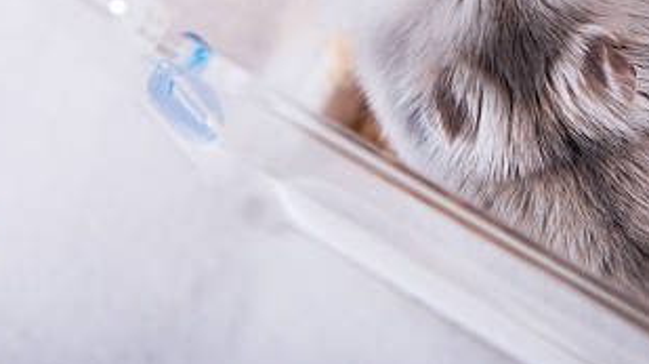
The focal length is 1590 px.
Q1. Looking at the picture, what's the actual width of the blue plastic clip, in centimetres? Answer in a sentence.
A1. The real width of the blue plastic clip is roughly 1.0cm.

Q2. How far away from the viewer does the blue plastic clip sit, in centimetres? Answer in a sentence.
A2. Seen from the camera, the blue plastic clip lies at a depth of 24.5cm.

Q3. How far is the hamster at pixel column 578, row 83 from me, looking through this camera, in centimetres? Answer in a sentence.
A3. Relative to the camera, the hamster at pixel column 578, row 83 sits at a depth of 22.8cm.

